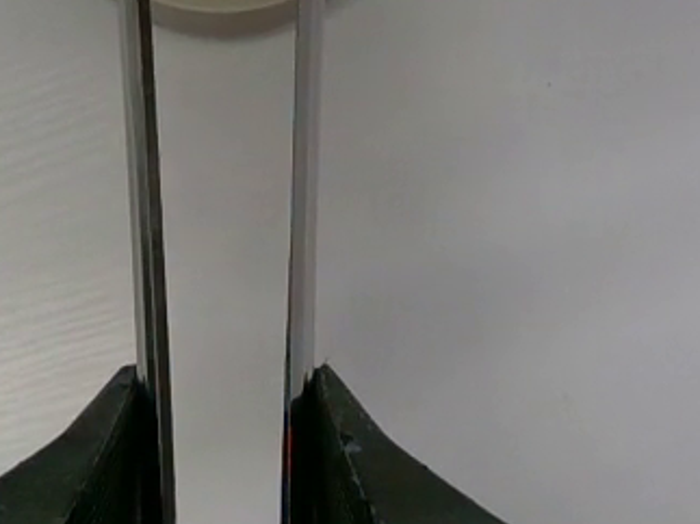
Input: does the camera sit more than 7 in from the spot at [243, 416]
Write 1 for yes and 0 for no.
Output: 1
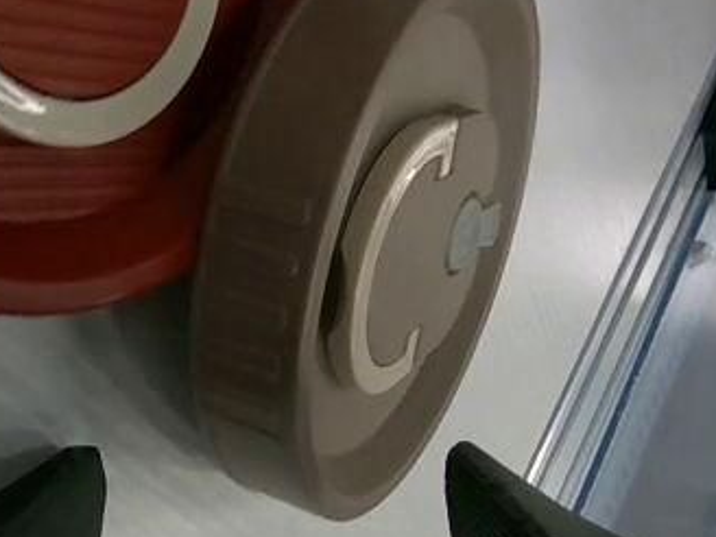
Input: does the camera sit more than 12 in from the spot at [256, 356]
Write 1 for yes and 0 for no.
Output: 0
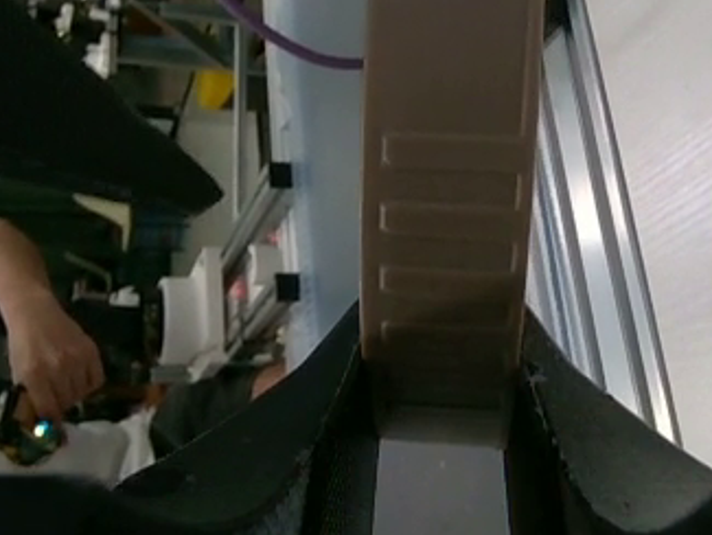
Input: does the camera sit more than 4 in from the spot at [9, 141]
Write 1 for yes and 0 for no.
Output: 1
